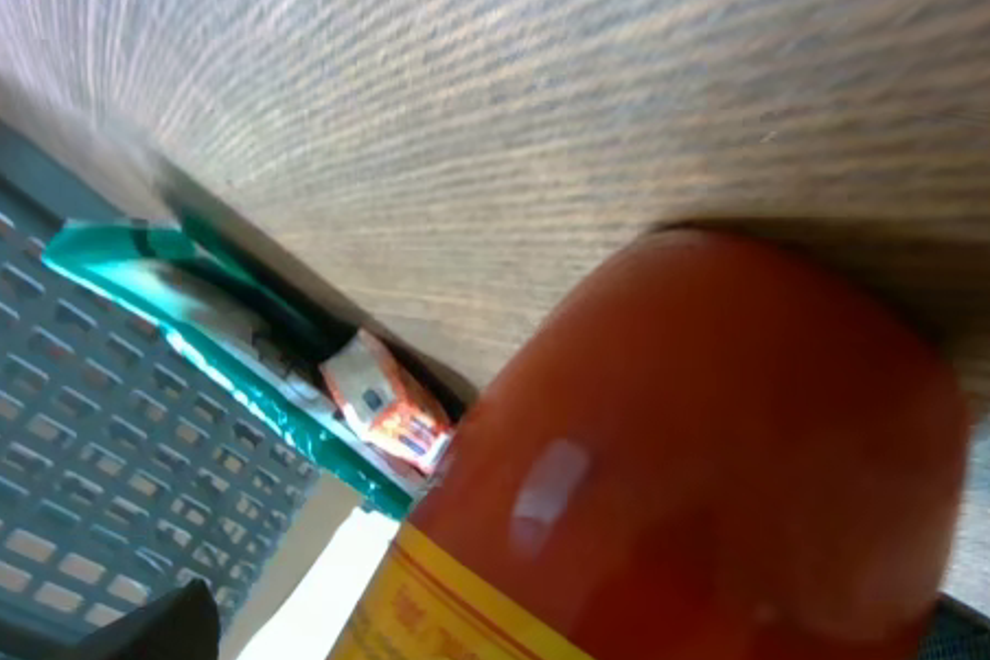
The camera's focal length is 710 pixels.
If you rotated this photo by 180 degrees, would the green packet seen at <169, 277> be the lower of the two, compared with the red bottle seen at <695, 494>?
Answer:
yes
Which piece, right or left, would the red bottle seen at <695, 494> land in if the picture were sliced top to bottom at a point between the green packet seen at <169, 277> and the red bottle seen at <695, 494>?
Answer:
right
If the image were cropped to keep only x < width / 2, would the green packet seen at <169, 277> be cut out?
Answer:
no
Turn the image a quarter turn anticlockwise: which of the red bottle seen at <695, 494> or the green packet seen at <169, 277> is then nearer the right-hand edge?
Answer:
the red bottle
Starting at the camera, which would the arm touch after the shorter straight move, the green packet seen at <169, 277> or the red bottle seen at <695, 494>?
Answer:
the red bottle
